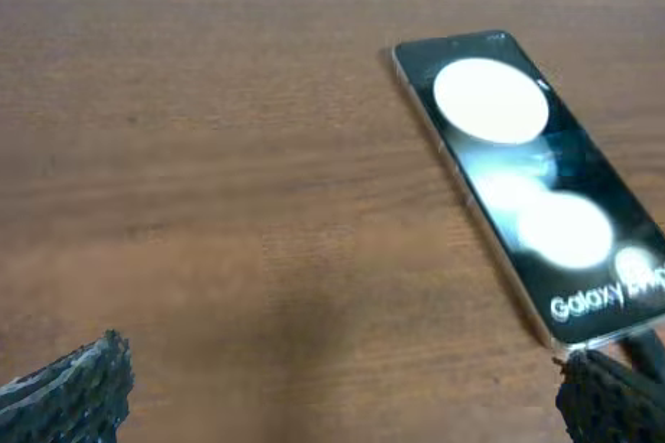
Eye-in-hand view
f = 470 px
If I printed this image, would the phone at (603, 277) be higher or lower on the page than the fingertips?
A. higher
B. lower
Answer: A
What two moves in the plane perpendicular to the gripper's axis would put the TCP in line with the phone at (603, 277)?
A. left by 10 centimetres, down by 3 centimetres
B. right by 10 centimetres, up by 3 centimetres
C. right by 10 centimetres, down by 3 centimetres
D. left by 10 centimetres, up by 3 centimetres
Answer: C
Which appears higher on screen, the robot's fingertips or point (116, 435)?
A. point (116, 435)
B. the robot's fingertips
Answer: B
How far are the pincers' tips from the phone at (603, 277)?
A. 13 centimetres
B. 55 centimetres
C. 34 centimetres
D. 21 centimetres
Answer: A
